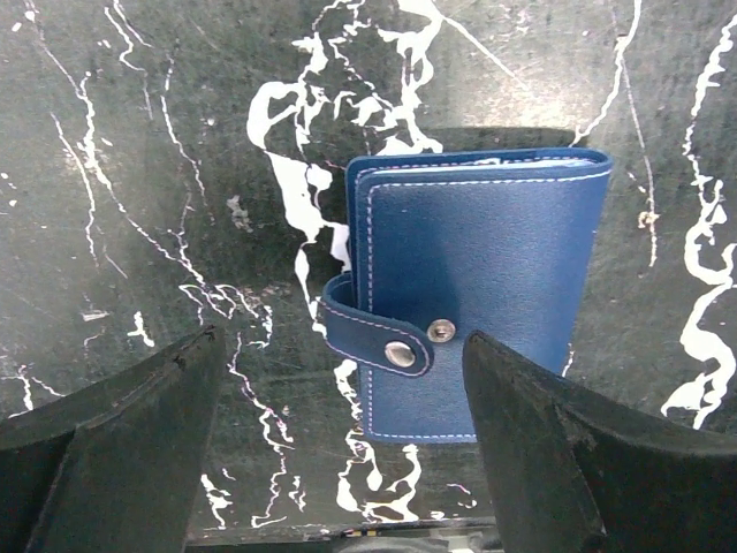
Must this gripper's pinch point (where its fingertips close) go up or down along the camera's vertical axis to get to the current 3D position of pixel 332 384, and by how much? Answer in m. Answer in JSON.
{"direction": "down", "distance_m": 0.025}

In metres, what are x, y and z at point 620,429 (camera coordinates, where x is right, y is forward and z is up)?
(0.039, 0.078, -0.024)

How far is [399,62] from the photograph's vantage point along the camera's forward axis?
0.139m

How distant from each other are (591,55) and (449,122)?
0.137 ft

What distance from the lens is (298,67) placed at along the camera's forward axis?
13.9 centimetres

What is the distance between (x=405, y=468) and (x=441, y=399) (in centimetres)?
7.3

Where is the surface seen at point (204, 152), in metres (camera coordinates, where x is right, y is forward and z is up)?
(-0.050, 0.151, 0.038)

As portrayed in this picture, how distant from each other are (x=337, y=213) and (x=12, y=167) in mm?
104

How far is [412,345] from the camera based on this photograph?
5.84 inches

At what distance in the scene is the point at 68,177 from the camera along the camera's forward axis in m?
0.153

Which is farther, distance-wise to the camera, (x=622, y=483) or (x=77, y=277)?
(x=77, y=277)

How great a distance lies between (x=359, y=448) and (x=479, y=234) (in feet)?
0.411

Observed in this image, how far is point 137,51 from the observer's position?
0.135 m

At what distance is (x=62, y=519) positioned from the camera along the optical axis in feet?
0.215

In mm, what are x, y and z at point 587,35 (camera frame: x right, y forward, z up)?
(59, 137, 65)

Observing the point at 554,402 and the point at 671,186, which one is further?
the point at 671,186

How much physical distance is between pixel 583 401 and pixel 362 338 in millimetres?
76

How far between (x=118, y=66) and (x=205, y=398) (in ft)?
0.315

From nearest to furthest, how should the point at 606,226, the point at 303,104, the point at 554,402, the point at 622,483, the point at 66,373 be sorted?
the point at 622,483, the point at 554,402, the point at 303,104, the point at 606,226, the point at 66,373

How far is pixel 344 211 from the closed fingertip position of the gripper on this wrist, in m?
0.042

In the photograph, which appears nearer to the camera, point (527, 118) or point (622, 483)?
point (622, 483)

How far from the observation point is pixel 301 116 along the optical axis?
0.146m

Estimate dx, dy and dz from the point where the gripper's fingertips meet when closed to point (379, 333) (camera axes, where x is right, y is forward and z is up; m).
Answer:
(0.011, 0.002, 0.002)

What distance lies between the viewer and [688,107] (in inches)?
5.82

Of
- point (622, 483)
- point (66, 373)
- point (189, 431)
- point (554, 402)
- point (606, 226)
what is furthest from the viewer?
point (66, 373)

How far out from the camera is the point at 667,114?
0.488ft

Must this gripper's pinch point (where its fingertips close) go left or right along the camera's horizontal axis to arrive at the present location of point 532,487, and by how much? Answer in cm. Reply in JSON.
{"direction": "right", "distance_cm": 4.0}
